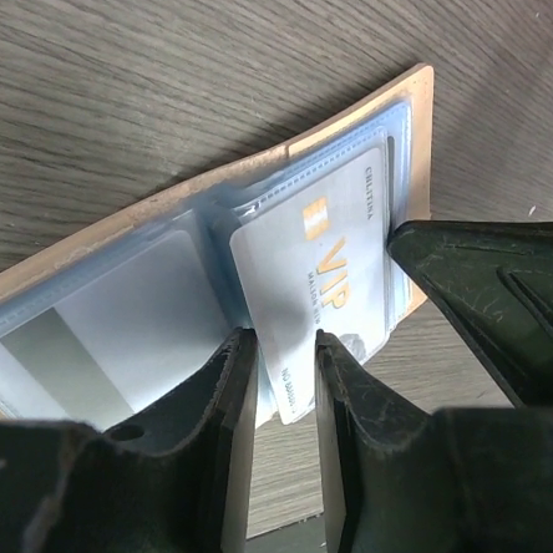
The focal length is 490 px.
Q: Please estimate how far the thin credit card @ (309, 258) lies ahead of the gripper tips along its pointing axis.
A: Something like 1.6 centimeters.
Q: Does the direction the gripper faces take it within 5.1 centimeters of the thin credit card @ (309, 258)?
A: yes
